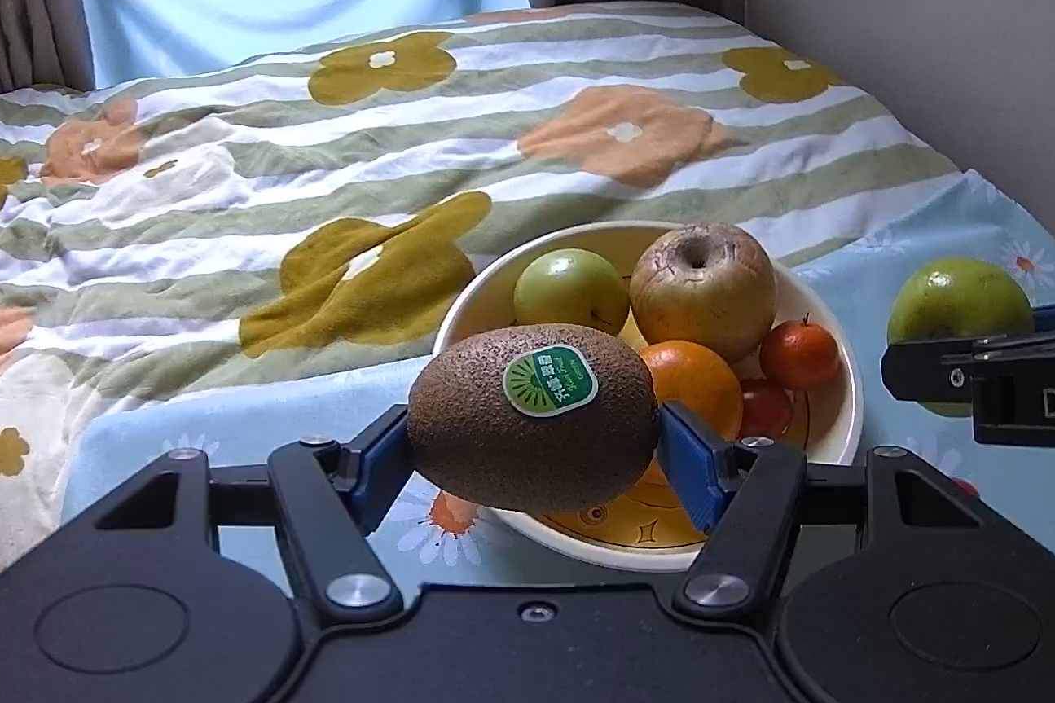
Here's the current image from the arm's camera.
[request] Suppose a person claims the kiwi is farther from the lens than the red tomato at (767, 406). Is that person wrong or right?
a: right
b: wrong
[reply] b
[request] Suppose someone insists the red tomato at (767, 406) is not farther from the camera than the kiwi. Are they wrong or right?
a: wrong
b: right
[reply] a
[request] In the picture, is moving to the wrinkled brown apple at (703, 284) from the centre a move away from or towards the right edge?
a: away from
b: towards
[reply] b
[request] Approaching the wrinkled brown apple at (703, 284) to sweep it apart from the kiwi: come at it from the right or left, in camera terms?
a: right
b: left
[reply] b
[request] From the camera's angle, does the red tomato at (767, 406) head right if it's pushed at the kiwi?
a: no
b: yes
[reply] a
